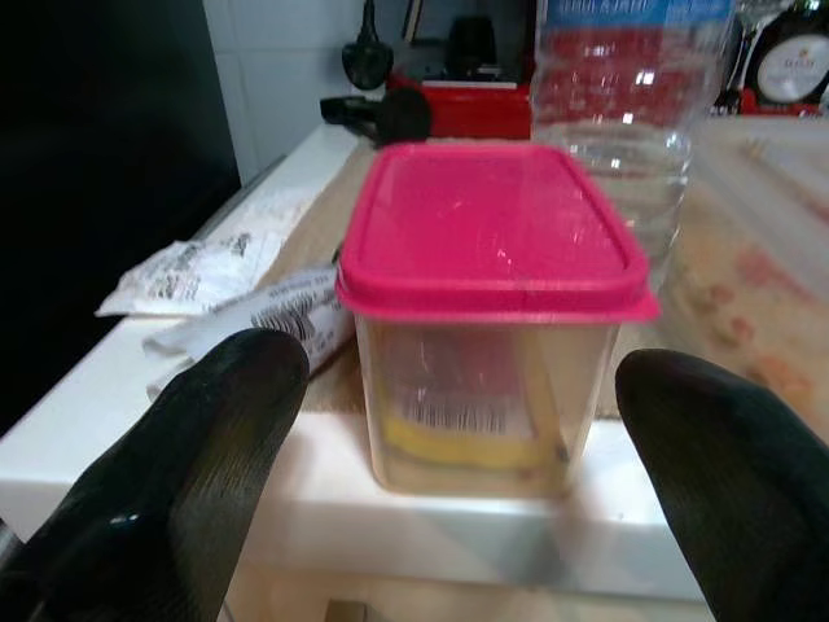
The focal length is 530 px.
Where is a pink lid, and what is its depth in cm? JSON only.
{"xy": [492, 259], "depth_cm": 11.3}
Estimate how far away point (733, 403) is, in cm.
7.1
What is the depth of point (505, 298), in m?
0.105
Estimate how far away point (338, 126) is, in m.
0.466
